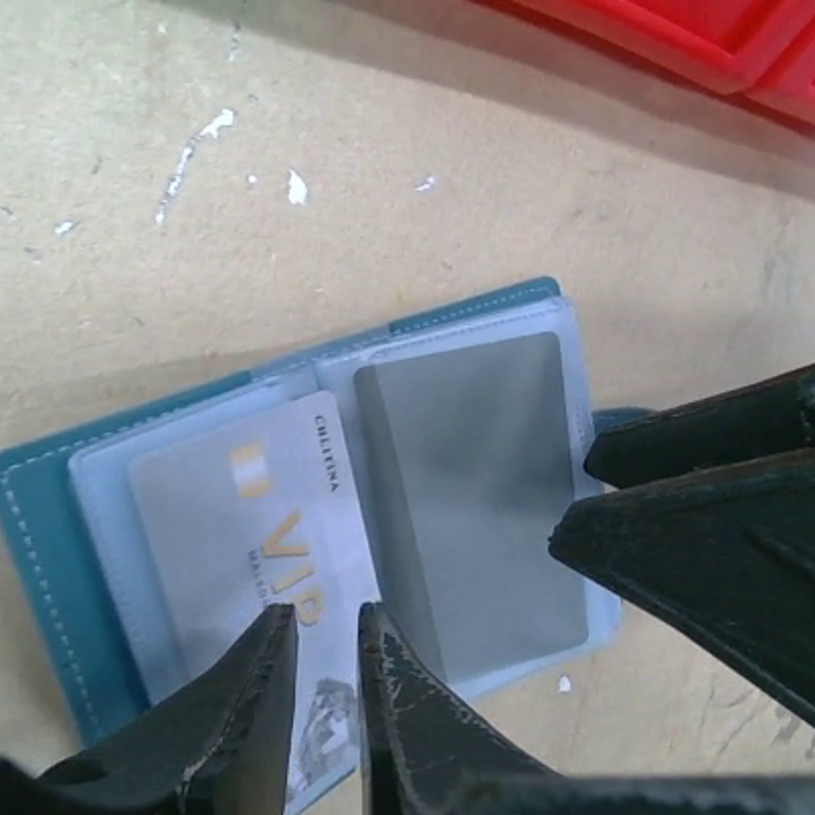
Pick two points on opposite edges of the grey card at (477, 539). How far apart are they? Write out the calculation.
Physical size: about 8.6 cm
Edge pixels: (456, 349), (493, 676)
Size in the image = sqrt((493 - 456)^2 + (676 - 349)^2) = 329 px
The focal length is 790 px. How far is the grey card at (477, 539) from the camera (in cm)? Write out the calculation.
Distance from the camera = focal length * physical size / size in the image = 790 * 8.6 / 329 = 20.7 cm
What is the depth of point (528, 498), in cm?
20.4
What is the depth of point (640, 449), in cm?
19.6
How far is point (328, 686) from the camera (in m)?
0.183
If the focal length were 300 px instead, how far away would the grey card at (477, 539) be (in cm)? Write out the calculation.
Distance from the camera = focal length * physical size / size in the image = 300 * 8.6 / 329 = 7.8 cm
